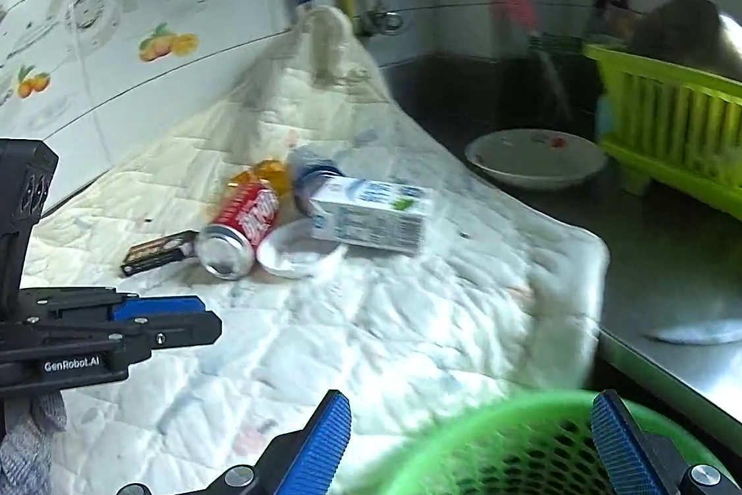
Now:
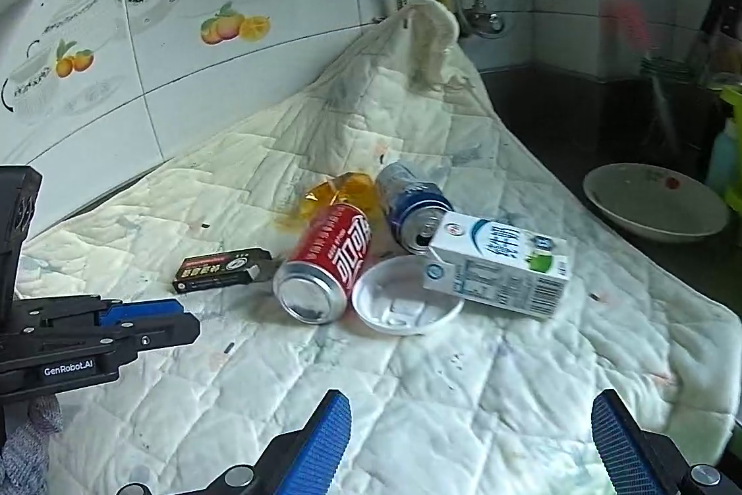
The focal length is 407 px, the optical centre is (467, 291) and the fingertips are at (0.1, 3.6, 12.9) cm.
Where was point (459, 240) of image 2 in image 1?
[338, 194]
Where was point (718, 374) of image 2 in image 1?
[571, 282]
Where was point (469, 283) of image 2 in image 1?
[347, 228]
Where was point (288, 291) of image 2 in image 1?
[206, 250]
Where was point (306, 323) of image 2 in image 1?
[223, 279]
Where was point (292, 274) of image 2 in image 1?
[208, 235]
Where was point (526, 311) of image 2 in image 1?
[396, 247]
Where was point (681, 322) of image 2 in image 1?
[542, 246]
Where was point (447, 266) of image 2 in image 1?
[328, 216]
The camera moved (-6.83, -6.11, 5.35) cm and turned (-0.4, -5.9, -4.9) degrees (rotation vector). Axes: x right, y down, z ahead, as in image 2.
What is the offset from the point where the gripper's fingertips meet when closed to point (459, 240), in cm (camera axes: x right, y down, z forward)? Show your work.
Same point in image 1: (338, 194)
Lens distortion: too large to triangulate
Depth: about 30.8 cm
Right of the camera = (x - centre x) * depth / focal length = (459 - 467) * 30.8 / 407 = -0.6 cm
Down from the camera = (y - centre y) * depth / focal length = (240 - 291) * 30.8 / 407 = -3.9 cm
From the fingertips = (right, down, depth) - fingertips = (-0.6, -3.9, 30.8) - (0.1, 3.6, 12.9) = (-0.7, -7.5, 17.9) cm
Between the fingers? no
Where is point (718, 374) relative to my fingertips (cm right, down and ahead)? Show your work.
Same point in image 1: (571, 282)
Lens distortion: too large to triangulate
Depth: about 25.2 cm
Right of the camera: about 18.4 cm
Down from the camera: about 6.0 cm
From the fingertips = (right, down, depth) - fingertips = (18.4, 6.0, 25.2) - (0.1, 3.6, 12.9) = (18.3, 2.4, 12.3) cm
Between the fingers? no
